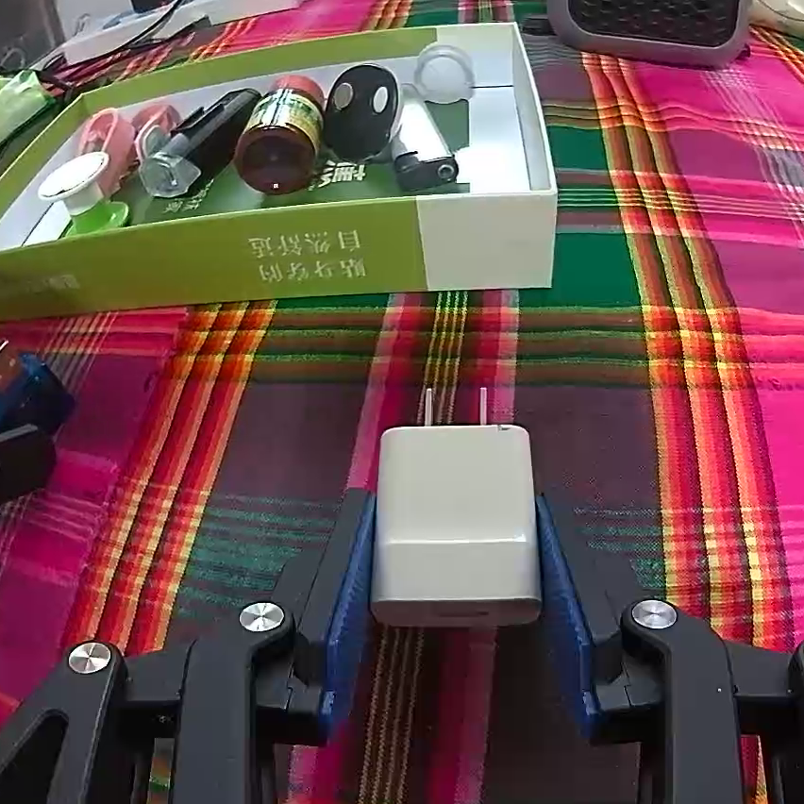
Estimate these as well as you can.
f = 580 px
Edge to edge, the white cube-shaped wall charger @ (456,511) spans 3.1 centimetres.
